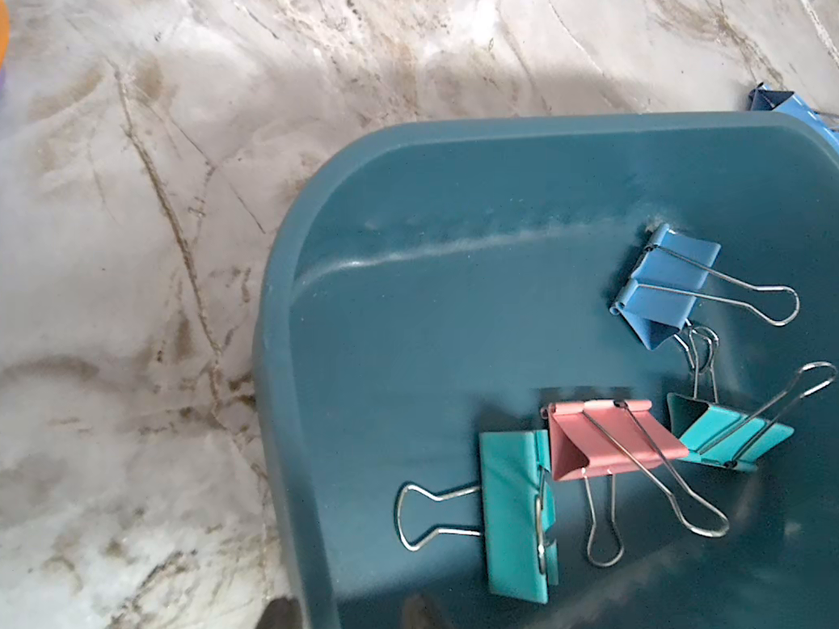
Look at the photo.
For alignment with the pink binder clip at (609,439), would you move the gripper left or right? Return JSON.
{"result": "right"}
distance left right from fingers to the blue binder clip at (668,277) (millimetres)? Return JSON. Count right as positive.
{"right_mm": 134}
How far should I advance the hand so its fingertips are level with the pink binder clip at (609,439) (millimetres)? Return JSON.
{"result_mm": 97}
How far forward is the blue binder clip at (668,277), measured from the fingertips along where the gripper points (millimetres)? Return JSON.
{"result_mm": 152}
